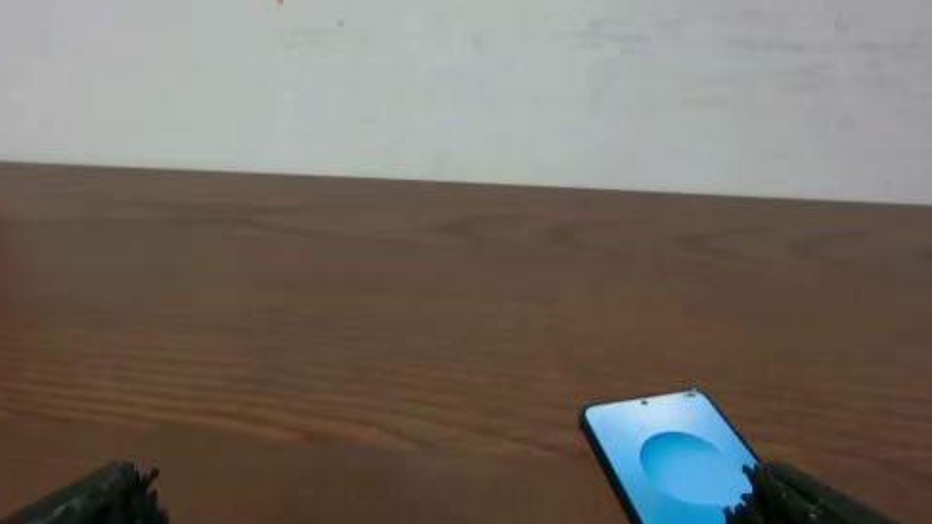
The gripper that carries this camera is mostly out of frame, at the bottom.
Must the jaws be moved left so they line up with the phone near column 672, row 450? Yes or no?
no
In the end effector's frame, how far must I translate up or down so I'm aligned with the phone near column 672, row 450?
down by 14.0cm
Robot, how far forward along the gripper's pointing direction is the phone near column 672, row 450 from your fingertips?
17.0cm
